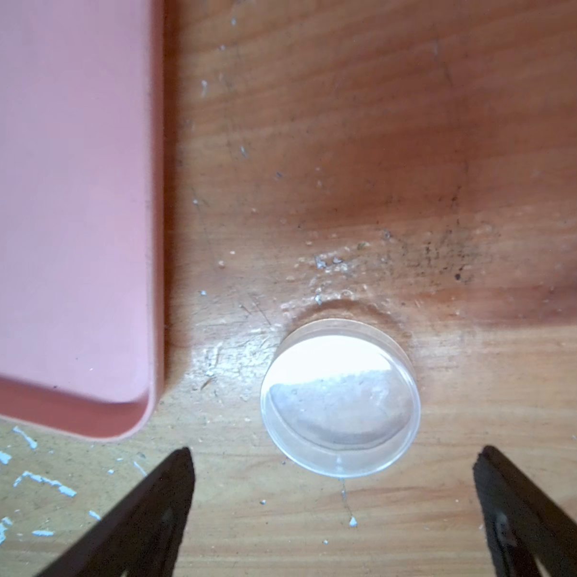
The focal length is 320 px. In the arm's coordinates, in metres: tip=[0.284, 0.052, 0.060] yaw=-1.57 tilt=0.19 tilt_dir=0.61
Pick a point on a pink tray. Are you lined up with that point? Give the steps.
Pink tray: at (23, 91)
Where the gripper would land: (349, 378)
Error right in the picture ~ -0.114 m
Error up in the picture ~ 0.102 m
Picture right, in the arm's axes = (cos(yaw), sin(yaw)) = (cos(-1.57), sin(-1.57)) = (0.001, -1.000)
Picture up, in the arm's axes = (-sin(yaw), cos(yaw)) = (1.000, 0.001)
Move = error right * picture right + error up * picture up = -0.114 * (0.001, -1.000) + 0.102 * (1.000, 0.001) = (0.102, 0.114) m
Goal = tip + move = (0.284, 0.052) + (0.102, 0.114) = (0.386, 0.166) m
Length of the move = sqrt(0.102**2 + 0.114**2) = 0.153 m
Lined up (within 0.02 m)? 0.153 >= 0.02, so no
